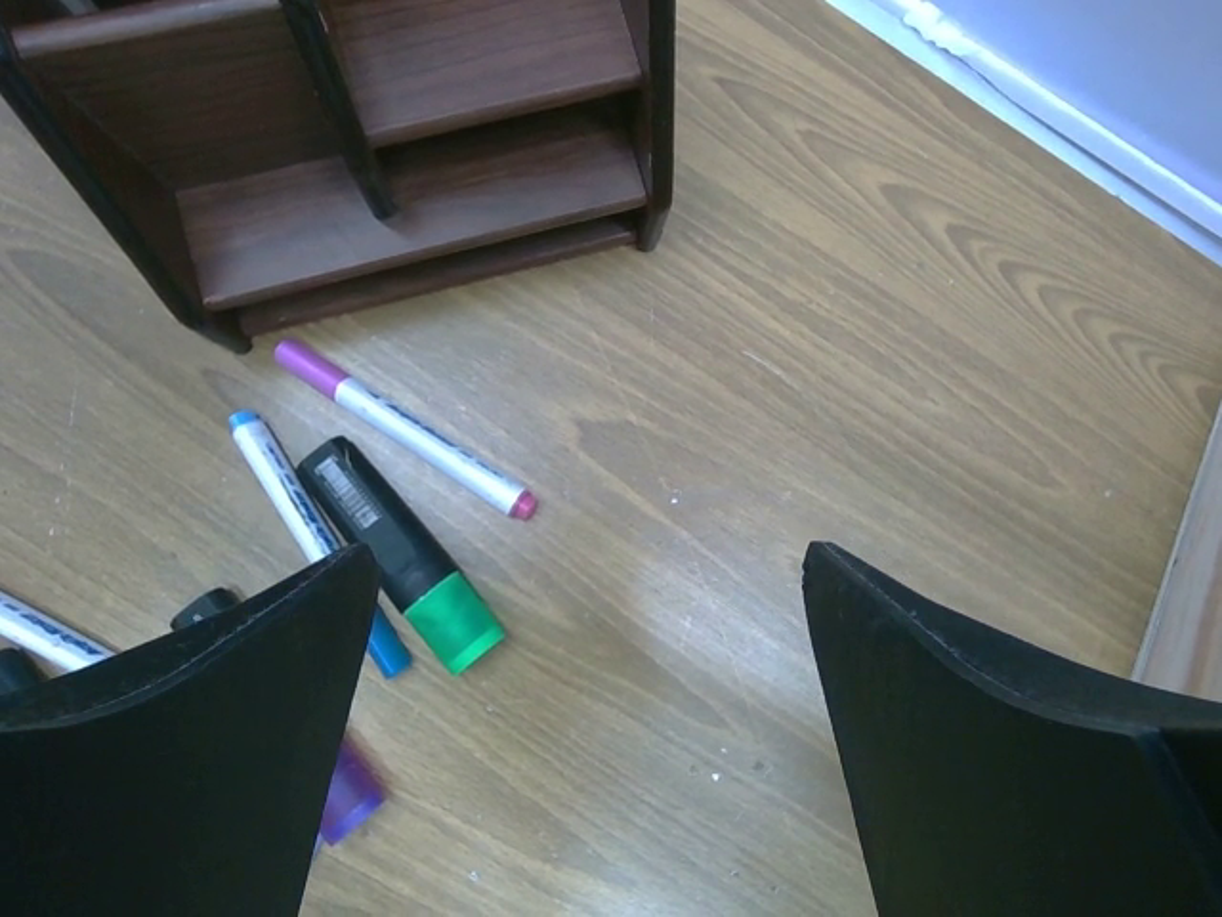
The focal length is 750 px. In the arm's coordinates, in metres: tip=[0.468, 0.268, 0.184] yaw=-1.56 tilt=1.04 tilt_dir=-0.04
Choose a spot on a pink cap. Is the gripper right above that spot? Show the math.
Pink cap: pixel (302, 362)
Spot straight below the gripper: (569, 577)
Error right in the image ≈ -0.109 m
Error up in the image ≈ 0.087 m
Image right, in the arm's axes = (cos(yaw), sin(yaw)) = (cos(-1.56), sin(-1.56)) = (0.011, -1.000)
Image up, in the arm's axes = (-sin(yaw), cos(yaw)) = (1.000, 0.011)
Move = error right × image right + error up × image up = -0.109 × (0.011, -1.000) + 0.087 × (1.000, 0.011) = (0.086, 0.110) m
Goal = tip + move = (0.468, 0.268) + (0.086, 0.110) = (0.554, 0.378) m
Length of the move = √(0.086² + 0.110²) = 0.140 m
Lined up (within 0.02 m)? 0.140 ≥ 0.02, so no
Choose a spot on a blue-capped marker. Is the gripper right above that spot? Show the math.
Blue-capped marker: pixel (256, 440)
Spot straight below the gripper: (569, 577)
Error right in the image ≈ -0.125 m
Error up in the image ≈ 0.054 m
Image right, in the arm's axes = (cos(yaw), sin(yaw)) = (cos(-1.56), sin(-1.56)) = (0.011, -1.000)
Image up, in the arm's axes = (-sin(yaw), cos(yaw)) = (1.000, 0.011)
Move = error right × image right + error up × image up = -0.125 × (0.011, -1.000) + 0.054 × (1.000, 0.011) = (0.053, 0.126) m
Goal = tip + move = (0.468, 0.268) + (0.053, 0.126) = (0.521, 0.394) m
Length of the move = √(0.053² + 0.126²) = 0.137 m
Lined up (within 0.02 m)? 0.137 ≥ 0.02, so no
